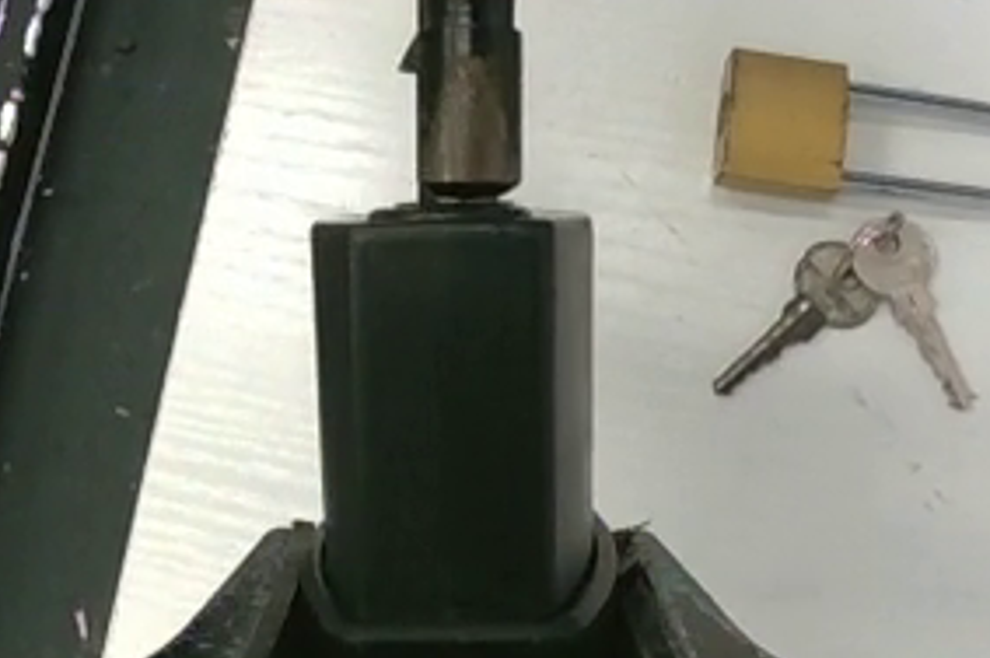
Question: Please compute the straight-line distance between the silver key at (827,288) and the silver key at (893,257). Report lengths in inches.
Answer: Roughly 0.6 inches.

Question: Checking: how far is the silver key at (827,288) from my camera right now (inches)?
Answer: The silver key at (827,288) sits about 11.7 inches away.

